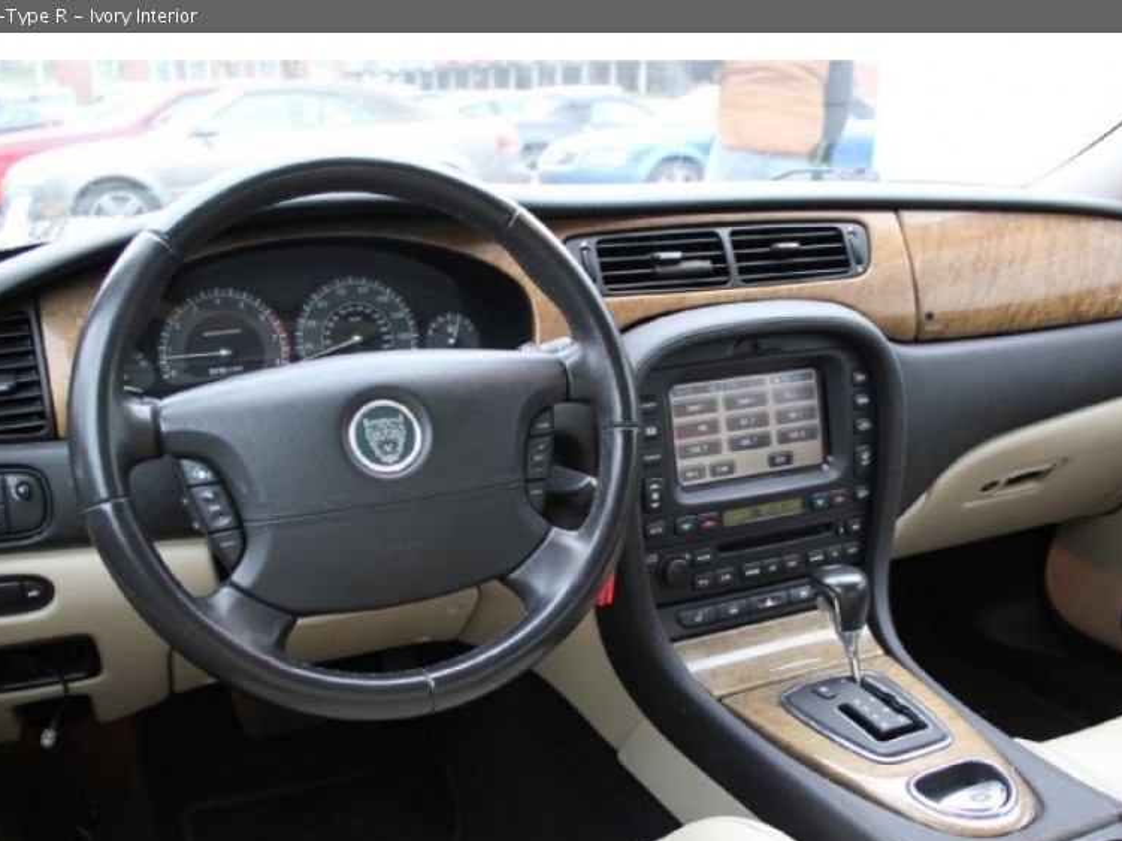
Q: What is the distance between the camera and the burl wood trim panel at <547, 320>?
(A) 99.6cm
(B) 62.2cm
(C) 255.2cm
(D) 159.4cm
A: (D)
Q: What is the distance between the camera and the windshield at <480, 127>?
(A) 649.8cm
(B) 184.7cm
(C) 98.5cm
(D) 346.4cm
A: (B)
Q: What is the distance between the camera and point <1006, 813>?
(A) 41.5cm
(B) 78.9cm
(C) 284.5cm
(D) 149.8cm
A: (D)
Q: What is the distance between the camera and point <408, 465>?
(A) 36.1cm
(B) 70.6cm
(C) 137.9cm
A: (C)
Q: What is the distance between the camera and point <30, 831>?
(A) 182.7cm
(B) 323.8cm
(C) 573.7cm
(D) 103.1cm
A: (A)
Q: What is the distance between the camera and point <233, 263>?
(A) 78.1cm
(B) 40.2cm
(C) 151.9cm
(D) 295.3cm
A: (C)
